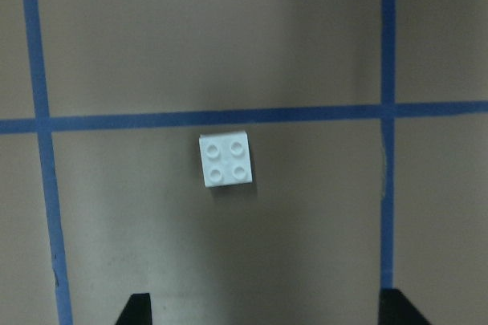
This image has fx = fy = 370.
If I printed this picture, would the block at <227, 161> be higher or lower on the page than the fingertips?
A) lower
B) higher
B
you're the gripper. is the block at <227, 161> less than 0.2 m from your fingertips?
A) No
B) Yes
B
